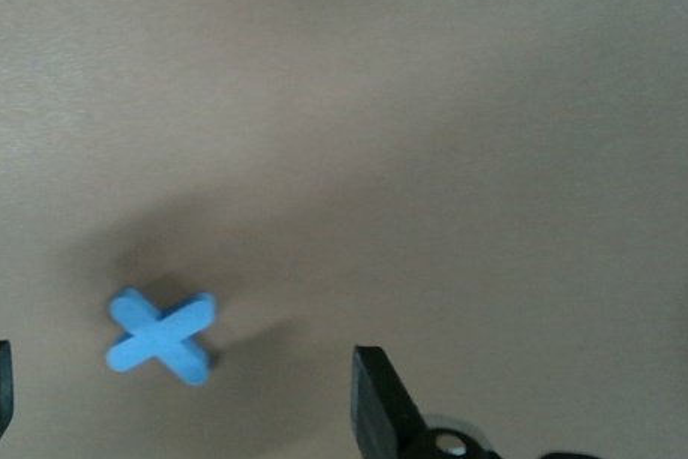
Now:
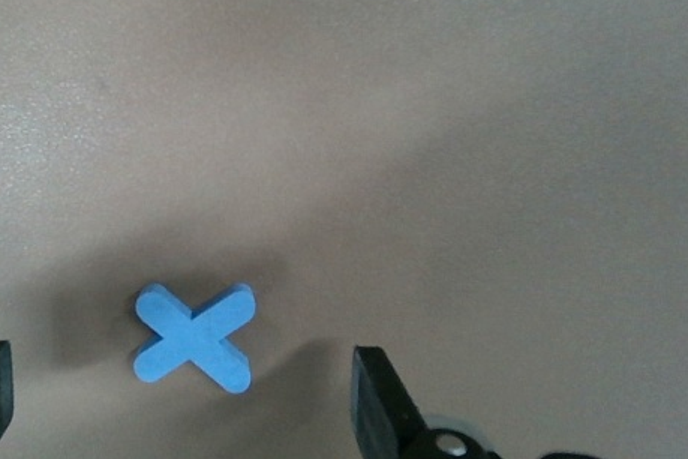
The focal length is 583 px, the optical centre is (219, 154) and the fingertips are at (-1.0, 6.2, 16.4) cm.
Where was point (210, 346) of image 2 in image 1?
[173, 345]
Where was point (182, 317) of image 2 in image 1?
[150, 319]
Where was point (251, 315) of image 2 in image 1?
[210, 321]
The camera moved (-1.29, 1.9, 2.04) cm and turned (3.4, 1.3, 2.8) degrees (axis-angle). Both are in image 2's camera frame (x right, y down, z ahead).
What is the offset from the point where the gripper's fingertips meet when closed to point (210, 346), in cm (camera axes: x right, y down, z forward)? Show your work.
In image 1: (173, 345)
Lens distortion: small
Corrected for the turn = (173, 345) rotated by (-3.4, -1.3, -2.8) degrees = (169, 387)
Parallax in x = 169 - 210 = -41 px
Pixels from centre = 169 - 219 = -50 px
Depth = (focal length × move right - pixels from centre × move ahead) / parallax = (583 × (-1.29) - (-50) × 2.04) / (-41) = (-752.07 - (-102)) / (-41) = -650.07 / (-41) = 15.9 cm
Right of the camera = (x - centre x) × depth / focal length = (210 - 219) × 15.9 / 583 = -0.2 cm
Down from the camera = (y - centre y) × depth / focal length = (346 - 154) × 15.9 / 583 = 5.2 cm
From the fingertips = (right, down, depth) - fingertips = (-0.2, 5.2, 15.9) - (-1.0, 6.2, 16.4) = (0.8, -1.0, -0.5) cm
Would closing now pinch that exact spot? yes
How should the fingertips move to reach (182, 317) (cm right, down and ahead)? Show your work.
In image 1: (150, 319)
Lens distortion: small
Corrected for the turn = (150, 319) rotated by (-3.4, -1.3, -2.8) degrees = (144, 361)
Parallax in y = 361 - 317 = 44 px
Pixels from centre = 361 - 154 = 207 px
Depth = (focal length × move down - pixels from centre × move ahead) / parallax = (583 × 1.9 - 207 × 2.04) / 44 = (1107.7 - 422.28) / 44 = 685.42 / 44 = 15.6 cm
Right of the camera = (x - centre x) × depth / focal length = (182 - 219) × 15.6 / 583 = -1.0 cm
Down from the camera = (y - centre y) × depth / focal length = (317 - 154) × 15.6 / 583 = 4.4 cm
From the fingertips = (right, down, depth) - fingertips = (-1.0, 4.4, 15.6) - (-1.0, 6.2, 16.4) = (0.0, -1.8, -0.8) cm
Would closing now pinch that exact spot? no
